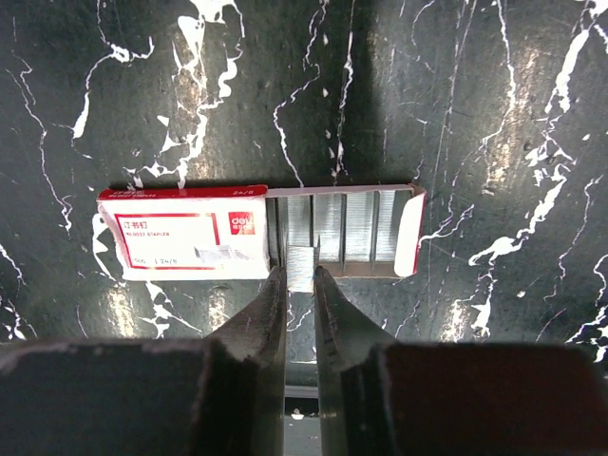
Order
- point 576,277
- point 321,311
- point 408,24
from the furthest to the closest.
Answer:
point 576,277 > point 408,24 > point 321,311

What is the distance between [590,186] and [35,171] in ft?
0.743

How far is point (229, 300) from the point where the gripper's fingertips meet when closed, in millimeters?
51

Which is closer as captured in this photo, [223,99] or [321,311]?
[321,311]

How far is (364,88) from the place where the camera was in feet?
0.437

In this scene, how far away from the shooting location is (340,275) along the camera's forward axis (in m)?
0.162

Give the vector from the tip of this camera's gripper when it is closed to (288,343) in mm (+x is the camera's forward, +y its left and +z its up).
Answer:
(45, 8, -39)

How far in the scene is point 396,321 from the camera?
18.5 centimetres

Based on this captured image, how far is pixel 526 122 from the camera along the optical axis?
0.137 meters

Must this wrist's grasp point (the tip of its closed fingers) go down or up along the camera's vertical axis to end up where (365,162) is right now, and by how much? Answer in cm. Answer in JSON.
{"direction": "up", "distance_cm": 4.6}

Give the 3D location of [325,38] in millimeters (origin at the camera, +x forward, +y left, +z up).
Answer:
(126, -6, 66)

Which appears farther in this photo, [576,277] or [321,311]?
[576,277]

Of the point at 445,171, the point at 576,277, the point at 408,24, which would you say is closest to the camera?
the point at 408,24

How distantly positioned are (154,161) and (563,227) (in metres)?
0.173

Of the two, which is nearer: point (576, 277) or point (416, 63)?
point (416, 63)

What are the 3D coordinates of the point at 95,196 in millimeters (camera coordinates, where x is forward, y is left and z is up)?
(157, 90, 15)

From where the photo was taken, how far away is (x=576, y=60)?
4.97 inches

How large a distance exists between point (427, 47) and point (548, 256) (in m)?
0.106

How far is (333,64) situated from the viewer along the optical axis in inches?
5.10

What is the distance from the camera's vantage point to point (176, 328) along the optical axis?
0.629ft

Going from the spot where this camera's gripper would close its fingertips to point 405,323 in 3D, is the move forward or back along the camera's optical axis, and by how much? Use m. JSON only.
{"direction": "forward", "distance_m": 0.036}

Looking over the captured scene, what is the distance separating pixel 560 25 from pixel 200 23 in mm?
120

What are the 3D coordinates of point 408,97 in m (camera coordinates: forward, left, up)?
(0.134, -0.037, 0.049)

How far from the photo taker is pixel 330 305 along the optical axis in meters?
0.104

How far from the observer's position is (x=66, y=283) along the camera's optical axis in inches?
7.10

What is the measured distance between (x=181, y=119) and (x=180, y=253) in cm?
5.4

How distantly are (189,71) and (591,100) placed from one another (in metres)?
0.145
